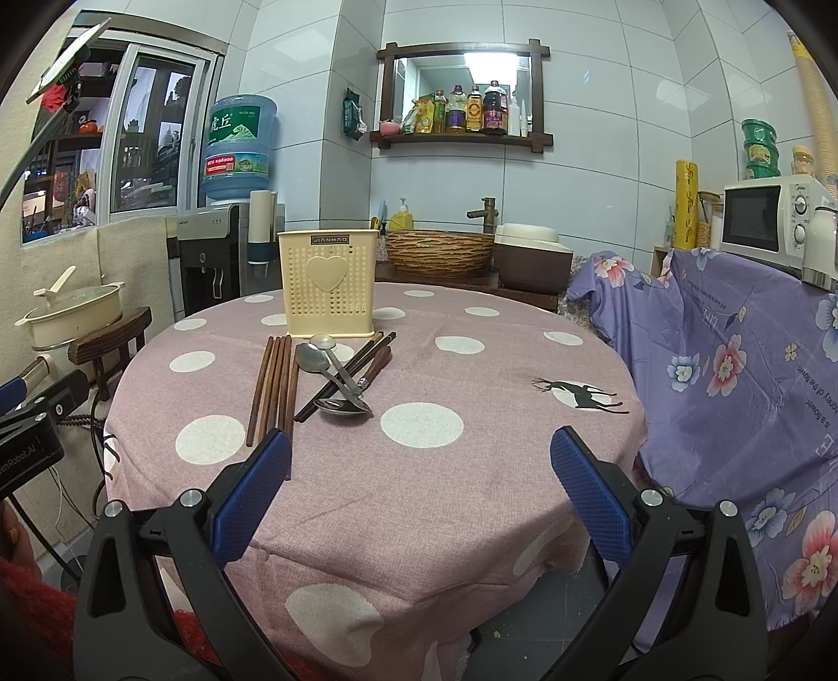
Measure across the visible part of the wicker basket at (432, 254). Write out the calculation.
True size ≈ 13.6 cm
Edges: (438, 275), (440, 231)
Size in the image = sqrt((440 - 438)^2 + (275 - 231)^2) = 44 px
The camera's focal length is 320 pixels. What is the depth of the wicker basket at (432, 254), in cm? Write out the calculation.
Depth = focal length * true size / size in the image = 320 * 13.6 / 44 = 98.9 cm
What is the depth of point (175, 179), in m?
0.866
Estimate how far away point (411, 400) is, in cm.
31.2
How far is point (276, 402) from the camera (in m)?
0.284
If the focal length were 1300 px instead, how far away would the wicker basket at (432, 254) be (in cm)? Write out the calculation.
Depth = focal length * true size / size in the image = 1300 * 13.6 / 44 = 401.8 cm
